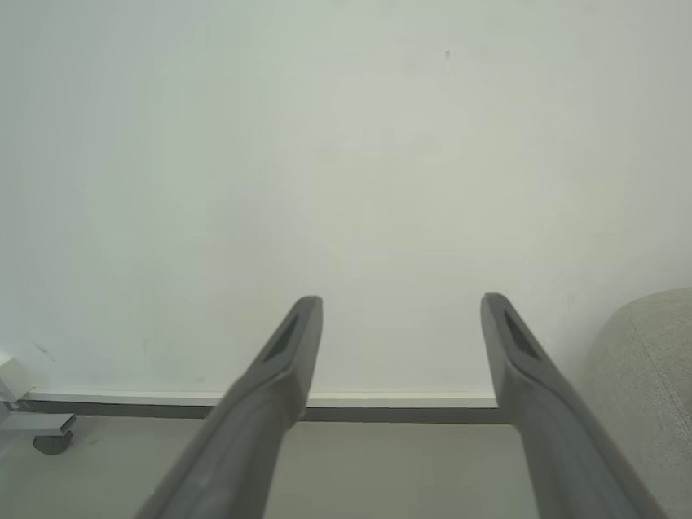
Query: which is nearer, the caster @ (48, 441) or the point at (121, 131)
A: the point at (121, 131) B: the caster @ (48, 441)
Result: A
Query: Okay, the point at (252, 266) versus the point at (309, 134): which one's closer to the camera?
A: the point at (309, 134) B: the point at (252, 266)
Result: A
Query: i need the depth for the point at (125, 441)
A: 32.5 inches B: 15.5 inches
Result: A
